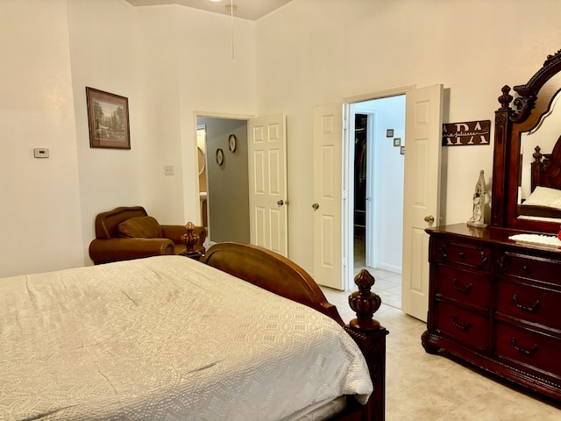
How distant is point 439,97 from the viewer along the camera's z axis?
3.05 meters

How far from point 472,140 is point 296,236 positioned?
2367 mm

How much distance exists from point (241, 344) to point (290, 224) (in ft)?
11.9

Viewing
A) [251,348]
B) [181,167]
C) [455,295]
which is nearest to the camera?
[251,348]

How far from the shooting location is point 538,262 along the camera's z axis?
213cm

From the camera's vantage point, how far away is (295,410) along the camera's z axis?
4.03 ft

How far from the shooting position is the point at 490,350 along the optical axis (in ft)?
7.92

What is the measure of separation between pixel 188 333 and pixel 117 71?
154 inches

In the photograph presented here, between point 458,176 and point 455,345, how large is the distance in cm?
131

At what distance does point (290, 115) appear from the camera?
184 inches

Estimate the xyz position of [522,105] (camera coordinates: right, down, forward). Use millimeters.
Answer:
(1606, -694, 2559)

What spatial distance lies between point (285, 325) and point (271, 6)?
14.0ft

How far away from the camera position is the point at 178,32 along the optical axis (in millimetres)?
4535

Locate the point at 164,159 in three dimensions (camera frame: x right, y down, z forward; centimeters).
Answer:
(-141, -62, 469)

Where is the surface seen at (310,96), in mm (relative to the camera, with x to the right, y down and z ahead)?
(344, -1303, 4398)

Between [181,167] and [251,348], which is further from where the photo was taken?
[181,167]

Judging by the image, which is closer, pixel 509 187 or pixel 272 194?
pixel 509 187

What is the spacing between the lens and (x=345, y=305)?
377 centimetres

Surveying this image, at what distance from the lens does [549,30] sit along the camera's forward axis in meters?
2.49

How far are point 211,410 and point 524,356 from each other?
202 cm

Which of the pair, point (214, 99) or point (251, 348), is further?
point (214, 99)

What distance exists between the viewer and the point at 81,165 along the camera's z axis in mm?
3854

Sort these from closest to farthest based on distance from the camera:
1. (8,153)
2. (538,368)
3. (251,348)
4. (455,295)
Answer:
(251,348), (538,368), (455,295), (8,153)
